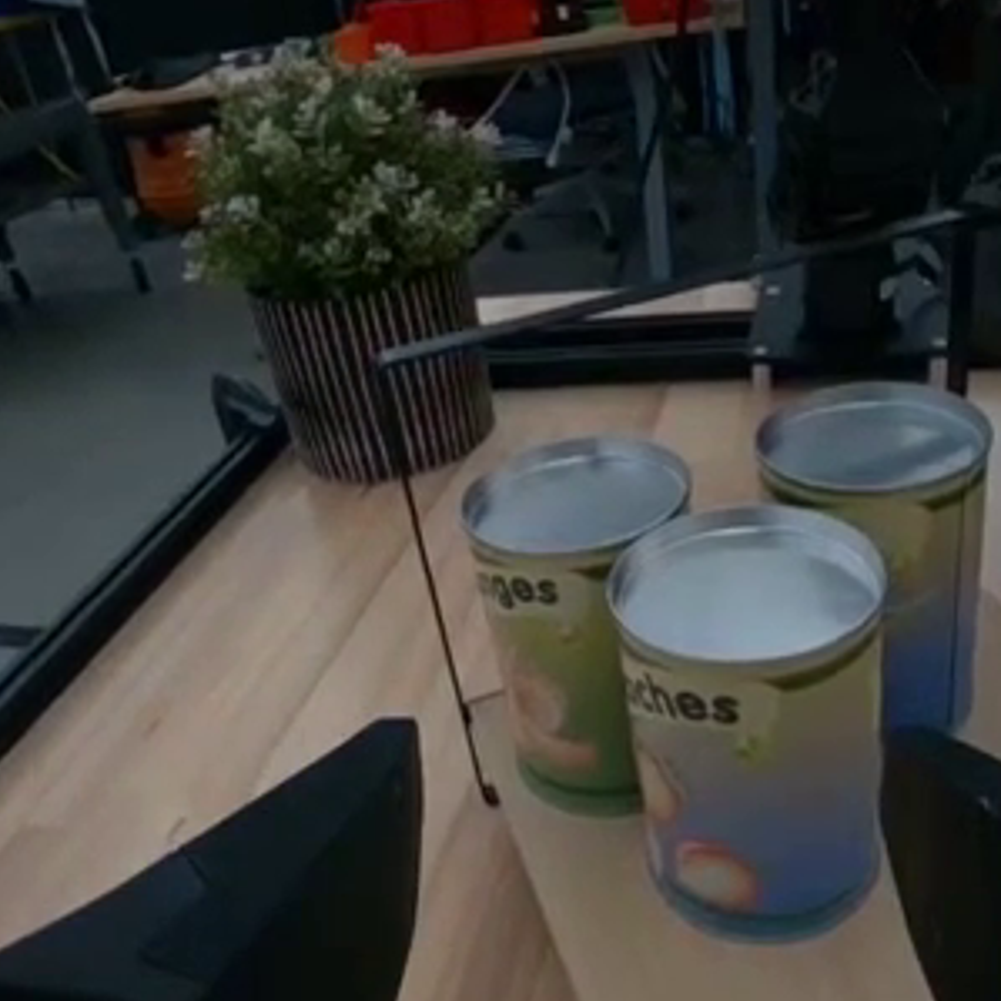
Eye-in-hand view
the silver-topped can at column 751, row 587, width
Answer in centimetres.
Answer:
5.9
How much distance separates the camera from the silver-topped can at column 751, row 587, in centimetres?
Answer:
27.1
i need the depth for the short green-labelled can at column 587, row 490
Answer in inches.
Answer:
12.5
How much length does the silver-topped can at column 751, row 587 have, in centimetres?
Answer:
11.6
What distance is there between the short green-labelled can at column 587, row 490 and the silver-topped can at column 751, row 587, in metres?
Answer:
0.068
